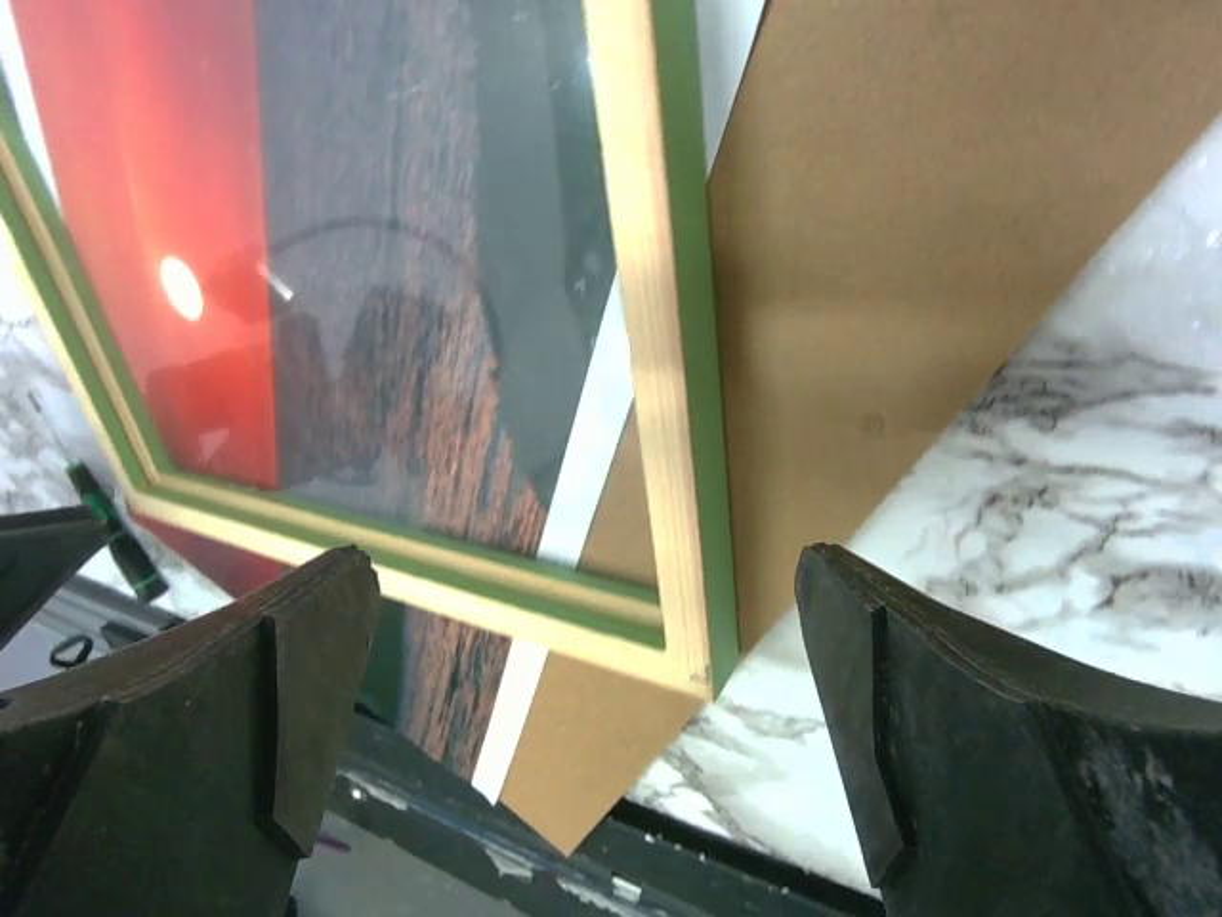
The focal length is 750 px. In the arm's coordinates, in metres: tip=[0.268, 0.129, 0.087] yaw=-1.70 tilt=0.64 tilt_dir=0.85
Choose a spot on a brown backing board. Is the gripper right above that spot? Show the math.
Brown backing board: at (930, 161)
Going straight down, the gripper lands at: (709, 440)
Error right in the picture ≈ 0.039 m
Error up in the picture ≈ 0.068 m
Picture right, in the arm's axes = (cos(yaw), sin(yaw)) = (cos(-1.70), sin(-1.70)) = (-0.129, -0.992)
Picture up, in the arm's axes = (-sin(yaw), cos(yaw)) = (0.992, -0.129)
Move = error right × picture right + error up × picture up = 0.039 × (-0.129, -0.992) + 0.068 × (0.992, -0.129) = (0.062, -0.047) m
Goal = tip + move = (0.268, 0.129) + (0.062, -0.047) = (0.330, 0.082) m
Length of the move = √(0.062² + (-0.047)²) = 0.078 m
Lined up (within 0.02 m)? 0.078 ≥ 0.02, so no
